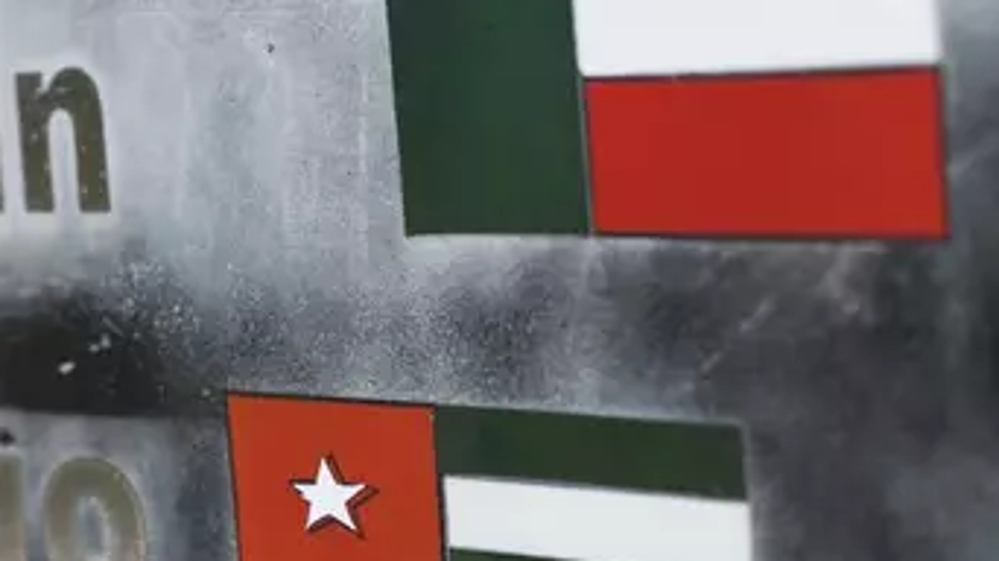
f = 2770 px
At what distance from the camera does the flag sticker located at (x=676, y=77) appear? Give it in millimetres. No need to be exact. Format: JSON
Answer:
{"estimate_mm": 399}
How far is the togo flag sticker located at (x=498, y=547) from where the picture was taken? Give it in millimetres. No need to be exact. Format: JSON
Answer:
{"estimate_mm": 422}
